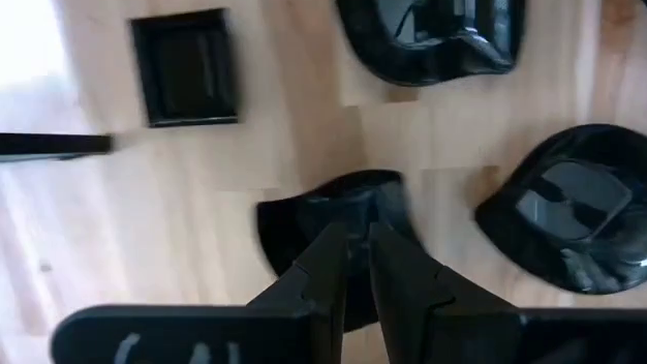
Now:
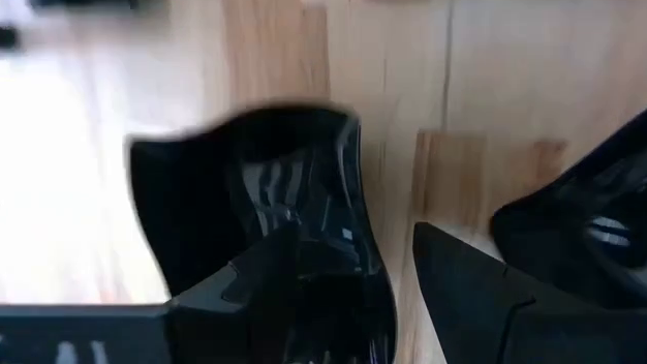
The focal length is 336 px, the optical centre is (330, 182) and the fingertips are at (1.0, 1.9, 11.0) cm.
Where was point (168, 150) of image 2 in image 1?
[276, 204]
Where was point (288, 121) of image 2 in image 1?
[356, 180]
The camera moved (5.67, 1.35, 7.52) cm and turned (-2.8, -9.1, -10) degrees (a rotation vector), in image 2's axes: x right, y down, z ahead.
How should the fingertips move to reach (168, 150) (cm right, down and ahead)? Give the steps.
In image 1: (276, 204)
Lens distortion: small
Without the rotation = (276, 204) rotated by (2.8, 9.1, 10) degrees = (328, 182)
Disparity in x = 328 − 168 = 160 px
Pixels from centre = 328 − 330 = -2 px
Depth = (focal length × move right − pixels from centre × move ahead) / disparity = (336 × 5.67 − (-2) × 7.52) / 160 = (1905.12 − (-15.04)) / 160 = 1920.16 / 160 = 12.0 cm
Right of the camera = (x − centre x) × depth / focal length = (168 − 330) × 12.0 / 336 = -5.8 cm
Down from the camera = (y − centre y) × depth / focal length = (150 − 182) × 12.0 / 336 = -1.1 cm
Offset = (right, down, depth) − fingertips = (-5.8, -1.1, 12.0) − (1.0, 1.9, 11.0) = (-6.8, -3.0, 1.0) cm
Between the fingers? no
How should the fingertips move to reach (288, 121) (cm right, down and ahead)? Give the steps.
In image 1: (356, 180)
Lens distortion: small
Without the rotation = (356, 180) rotated by (2.8, 9.1, 10) degrees = (412, 173)
Disparity in x = 412 − 288 = 124 px
Pixels from centre = 412 − 330 = 82 px
Depth = (focal length × move right − pixels from centre × move ahead) / disparity = (336 × 5.67 − 82 × 7.52) / 124 = (1905.12 − 616.64) / 124 = 1288.48 / 124 = 10.4 cm
Right of the camera = (x − centre x) × depth / focal length = (288 − 330) × 10.4 / 336 = -1.3 cm
Down from the camera = (y − centre y) × depth / focal length = (121 − 182) × 10.4 / 336 = -1.9 cm
Offset = (right, down, depth) − fingertips = (-1.3, -1.9, 10.4) − (1.0, 1.9, 11.0) = (-2.3, -3.8, -0.6) cm
Between the fingers? no
